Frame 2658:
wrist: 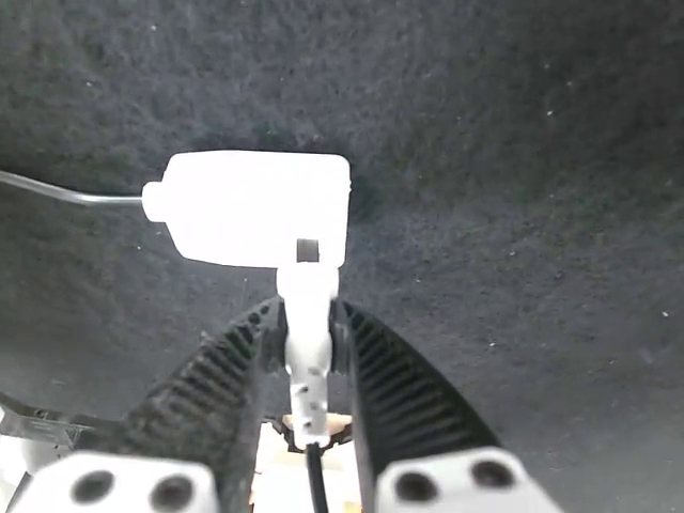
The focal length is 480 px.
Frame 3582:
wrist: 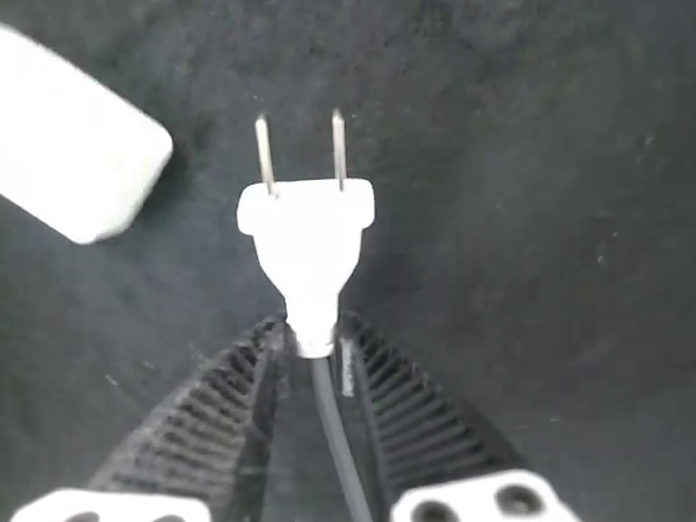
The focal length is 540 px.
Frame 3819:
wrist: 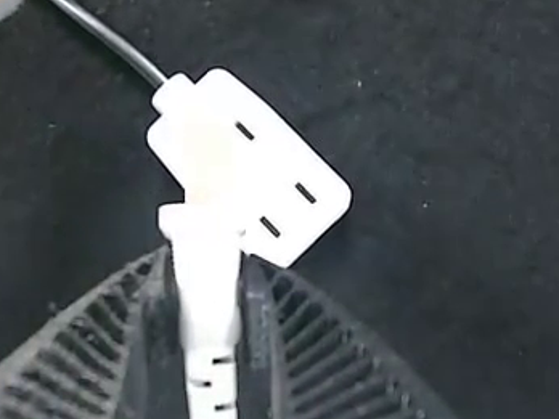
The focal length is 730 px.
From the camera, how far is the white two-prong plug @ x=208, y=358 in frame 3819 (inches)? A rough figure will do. 5 inches
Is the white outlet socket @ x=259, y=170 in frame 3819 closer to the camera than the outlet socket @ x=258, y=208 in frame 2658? nope
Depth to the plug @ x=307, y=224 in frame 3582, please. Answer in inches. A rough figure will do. 4 inches
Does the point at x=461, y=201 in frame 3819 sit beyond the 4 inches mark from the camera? yep
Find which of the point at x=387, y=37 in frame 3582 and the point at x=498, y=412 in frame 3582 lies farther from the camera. the point at x=498, y=412 in frame 3582
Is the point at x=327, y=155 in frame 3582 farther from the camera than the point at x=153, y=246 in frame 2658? nope
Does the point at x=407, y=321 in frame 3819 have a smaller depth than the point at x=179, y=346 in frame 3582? nope
